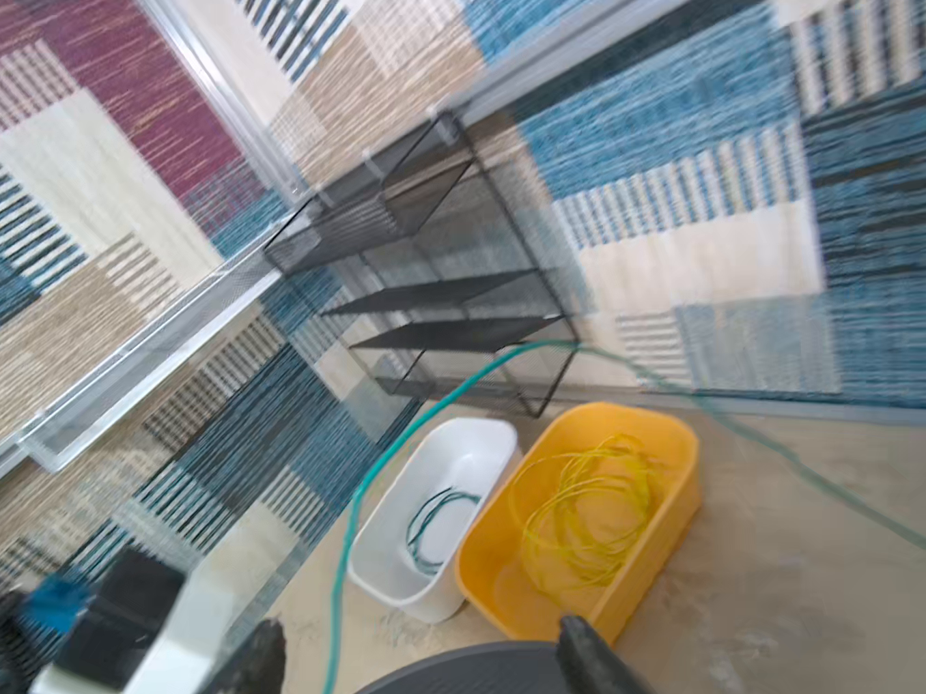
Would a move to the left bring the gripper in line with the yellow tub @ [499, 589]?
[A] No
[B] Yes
[A] No
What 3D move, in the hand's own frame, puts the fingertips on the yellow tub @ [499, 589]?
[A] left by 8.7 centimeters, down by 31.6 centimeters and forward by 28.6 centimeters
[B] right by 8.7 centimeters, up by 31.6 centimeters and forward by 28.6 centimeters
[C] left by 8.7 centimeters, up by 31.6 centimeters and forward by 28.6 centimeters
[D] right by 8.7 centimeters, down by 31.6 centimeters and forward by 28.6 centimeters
[D] right by 8.7 centimeters, down by 31.6 centimeters and forward by 28.6 centimeters
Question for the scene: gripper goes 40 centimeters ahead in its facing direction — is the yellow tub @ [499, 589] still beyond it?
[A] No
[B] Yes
[A] No
